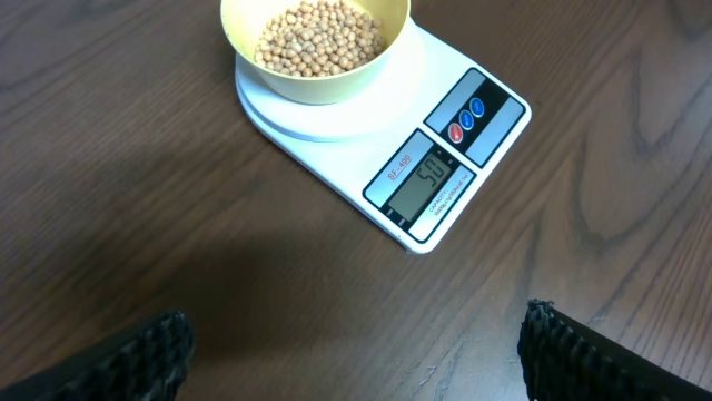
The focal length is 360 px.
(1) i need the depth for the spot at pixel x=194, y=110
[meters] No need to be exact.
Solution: 0.29
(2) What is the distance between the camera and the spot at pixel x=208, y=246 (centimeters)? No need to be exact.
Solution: 25
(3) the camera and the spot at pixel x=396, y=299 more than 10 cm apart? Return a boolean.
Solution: true
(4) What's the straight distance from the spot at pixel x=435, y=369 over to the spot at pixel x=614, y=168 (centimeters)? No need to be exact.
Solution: 21
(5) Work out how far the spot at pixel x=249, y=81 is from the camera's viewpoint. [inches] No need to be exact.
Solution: 10
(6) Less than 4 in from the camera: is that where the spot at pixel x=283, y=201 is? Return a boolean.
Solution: false
